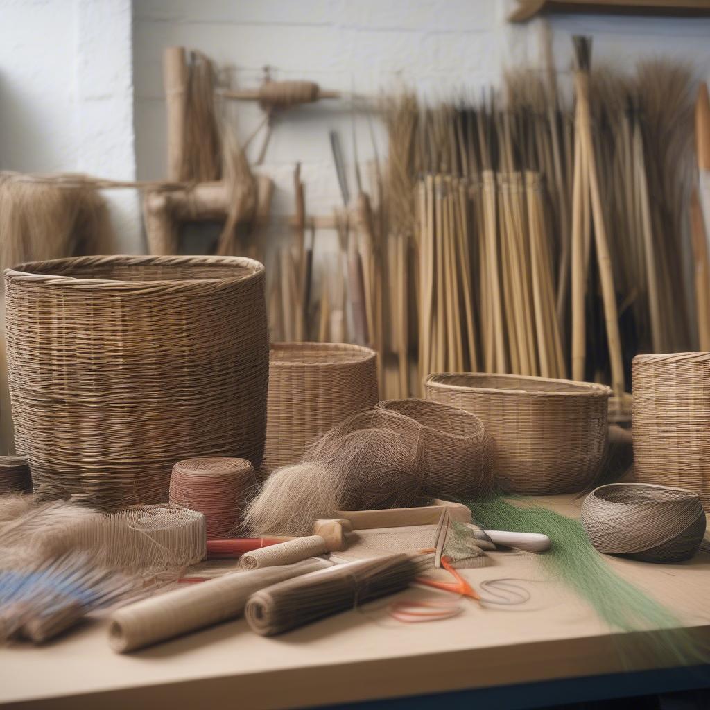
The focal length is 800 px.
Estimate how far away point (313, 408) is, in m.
1.665
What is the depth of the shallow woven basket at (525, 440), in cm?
149.7
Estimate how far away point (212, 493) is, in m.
1.084
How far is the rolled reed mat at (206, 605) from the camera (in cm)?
81.7
